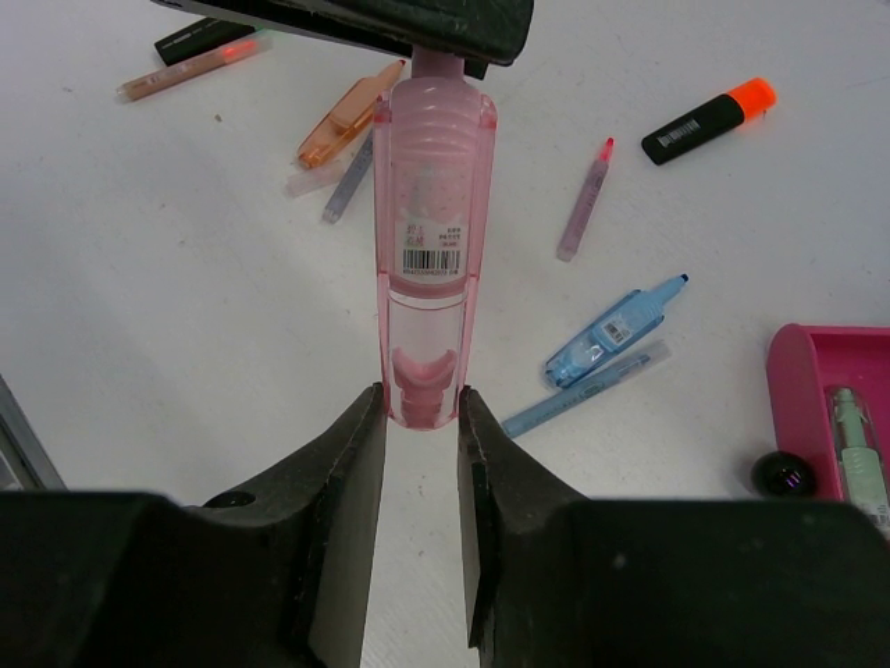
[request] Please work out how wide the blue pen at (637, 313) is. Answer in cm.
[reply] 2.4 cm
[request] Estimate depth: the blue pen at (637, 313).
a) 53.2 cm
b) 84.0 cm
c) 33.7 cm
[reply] c) 33.7 cm
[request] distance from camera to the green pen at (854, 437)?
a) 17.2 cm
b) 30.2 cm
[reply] b) 30.2 cm
